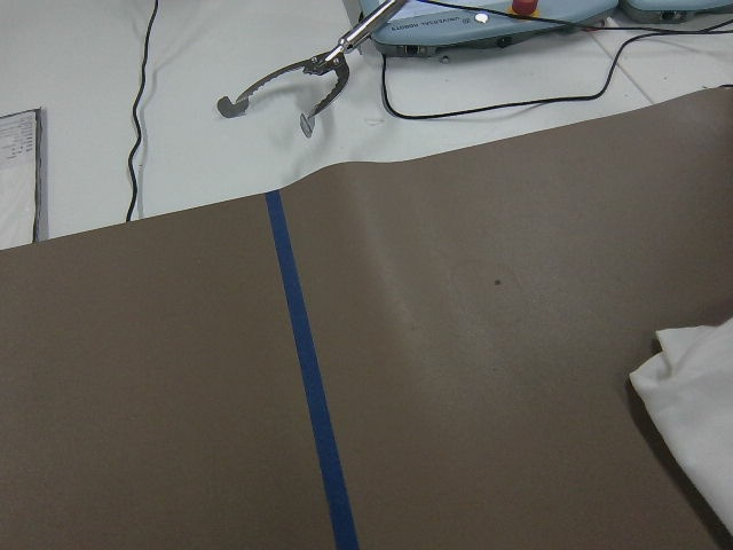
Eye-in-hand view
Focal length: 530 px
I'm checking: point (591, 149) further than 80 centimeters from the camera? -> no
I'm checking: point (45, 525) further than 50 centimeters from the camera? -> no
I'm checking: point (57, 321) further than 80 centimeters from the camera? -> no
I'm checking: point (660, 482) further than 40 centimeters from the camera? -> no
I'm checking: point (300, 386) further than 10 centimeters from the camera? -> yes
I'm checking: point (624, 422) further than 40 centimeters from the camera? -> no
